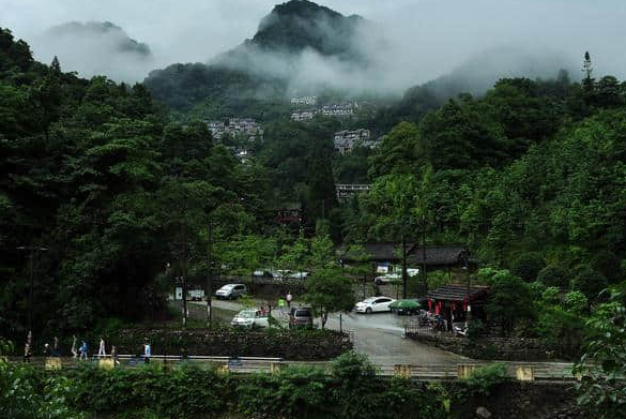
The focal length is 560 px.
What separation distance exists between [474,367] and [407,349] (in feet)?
17.6

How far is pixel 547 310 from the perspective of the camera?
25445 millimetres

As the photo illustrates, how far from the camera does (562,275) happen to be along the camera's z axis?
28.1m

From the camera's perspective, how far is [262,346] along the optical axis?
26.1 metres

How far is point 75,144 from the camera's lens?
33472 millimetres

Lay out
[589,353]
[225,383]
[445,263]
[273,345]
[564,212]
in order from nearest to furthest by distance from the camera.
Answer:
[589,353]
[225,383]
[273,345]
[564,212]
[445,263]

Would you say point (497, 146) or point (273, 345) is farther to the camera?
point (497, 146)

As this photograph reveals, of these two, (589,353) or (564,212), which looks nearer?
(589,353)

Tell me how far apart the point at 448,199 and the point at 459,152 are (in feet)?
20.8

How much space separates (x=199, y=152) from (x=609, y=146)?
35.9m

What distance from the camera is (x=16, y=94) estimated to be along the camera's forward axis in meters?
34.3

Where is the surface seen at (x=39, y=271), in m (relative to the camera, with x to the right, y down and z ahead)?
(-13.98, 3.17, 29.06)

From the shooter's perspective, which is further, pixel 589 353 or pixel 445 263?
pixel 445 263

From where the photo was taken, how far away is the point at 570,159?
39579mm

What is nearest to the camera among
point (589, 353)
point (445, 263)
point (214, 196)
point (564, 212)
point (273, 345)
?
point (589, 353)

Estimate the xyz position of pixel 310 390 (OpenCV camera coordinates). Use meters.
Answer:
(-0.08, 6.53, 20.33)

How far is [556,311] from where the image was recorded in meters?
24.8

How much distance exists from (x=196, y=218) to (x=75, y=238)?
6.81 m

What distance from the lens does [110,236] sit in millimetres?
28967

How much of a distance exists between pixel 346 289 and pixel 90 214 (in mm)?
14736

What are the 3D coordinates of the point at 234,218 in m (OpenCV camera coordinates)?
(-5.72, 0.63, 41.43)

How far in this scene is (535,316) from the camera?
25160 mm

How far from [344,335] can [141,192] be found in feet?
47.6
